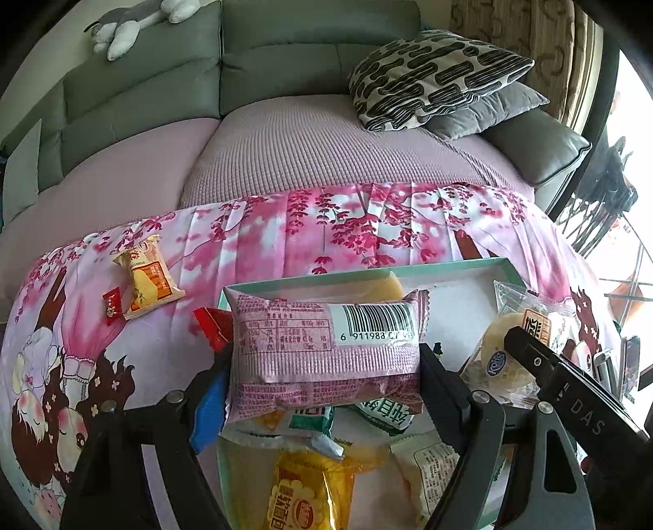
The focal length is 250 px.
the point at (239, 304) z distance from camera (cm) = 9.9
est. distance the point at (300, 241) to the point at (244, 378) (cm) = 18.6
the point at (323, 462) to the point at (475, 286) straight line (cm) = 21.8
